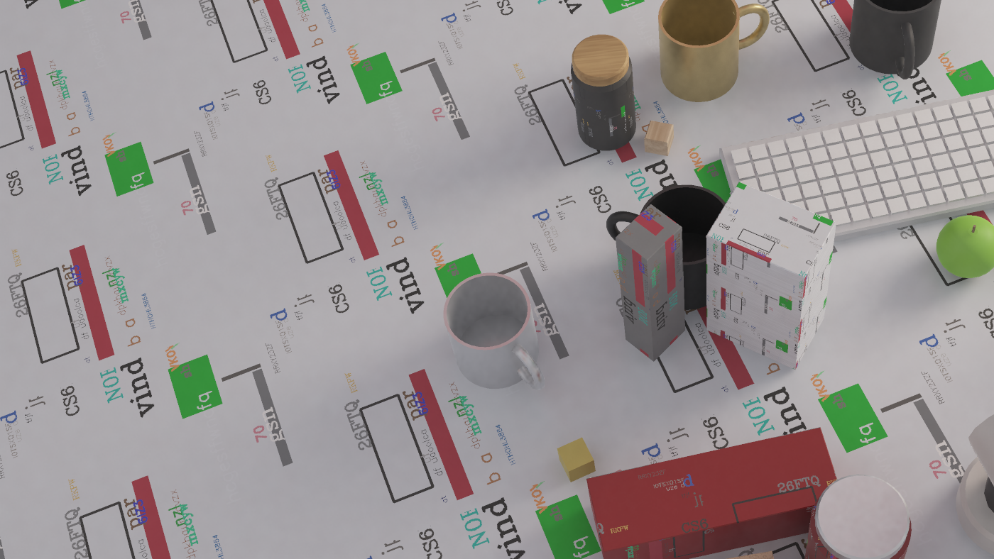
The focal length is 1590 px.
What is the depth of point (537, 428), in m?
1.506
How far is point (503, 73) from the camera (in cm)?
172.1
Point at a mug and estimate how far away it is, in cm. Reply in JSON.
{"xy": [706, 62], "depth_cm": 161.5}
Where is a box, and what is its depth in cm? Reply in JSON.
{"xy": [652, 281], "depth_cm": 140.0}
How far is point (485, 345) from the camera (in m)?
1.553
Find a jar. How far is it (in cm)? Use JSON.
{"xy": [603, 92], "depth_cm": 156.1}
